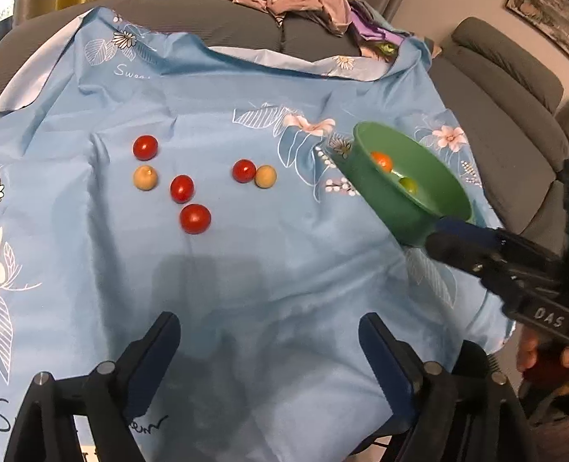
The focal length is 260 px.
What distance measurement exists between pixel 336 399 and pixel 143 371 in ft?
0.510

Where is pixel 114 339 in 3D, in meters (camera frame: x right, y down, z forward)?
(-0.111, 0.069, 0.128)

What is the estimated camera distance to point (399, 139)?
1.237ft

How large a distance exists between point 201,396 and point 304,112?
18.39 inches

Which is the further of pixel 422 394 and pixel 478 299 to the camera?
pixel 478 299

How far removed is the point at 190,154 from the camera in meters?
0.295

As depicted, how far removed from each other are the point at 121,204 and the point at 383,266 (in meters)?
0.271

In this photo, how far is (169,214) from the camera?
234mm

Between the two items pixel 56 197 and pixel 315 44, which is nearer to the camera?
pixel 56 197

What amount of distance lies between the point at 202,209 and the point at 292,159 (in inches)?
6.45

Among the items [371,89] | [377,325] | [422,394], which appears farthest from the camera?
[371,89]

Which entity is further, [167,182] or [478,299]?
[478,299]

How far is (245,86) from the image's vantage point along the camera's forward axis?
0.473 metres

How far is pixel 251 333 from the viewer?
160 mm

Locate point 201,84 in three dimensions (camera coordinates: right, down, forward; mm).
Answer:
(-163, -300, 435)

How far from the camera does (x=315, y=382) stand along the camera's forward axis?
0.165m

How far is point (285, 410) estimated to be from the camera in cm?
14.7

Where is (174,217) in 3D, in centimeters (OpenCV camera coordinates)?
(-10.6, -1.4, 23.3)

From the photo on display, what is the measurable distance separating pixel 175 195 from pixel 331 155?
0.830 ft

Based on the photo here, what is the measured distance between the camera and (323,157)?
31.5cm

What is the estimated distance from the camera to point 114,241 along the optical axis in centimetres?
19.4

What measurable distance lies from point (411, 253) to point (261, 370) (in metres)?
0.242

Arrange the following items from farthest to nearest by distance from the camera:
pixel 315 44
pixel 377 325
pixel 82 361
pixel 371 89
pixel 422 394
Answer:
pixel 371 89 > pixel 315 44 > pixel 82 361 > pixel 377 325 > pixel 422 394
